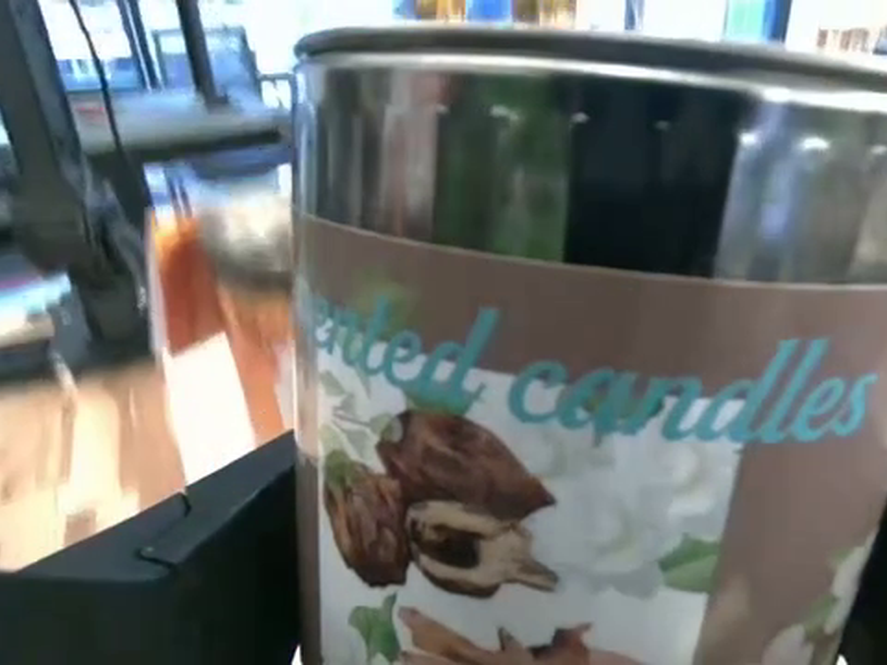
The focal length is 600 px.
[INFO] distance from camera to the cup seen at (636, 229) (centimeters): 4.7
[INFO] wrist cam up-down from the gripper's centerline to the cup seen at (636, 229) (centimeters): 4.7 up
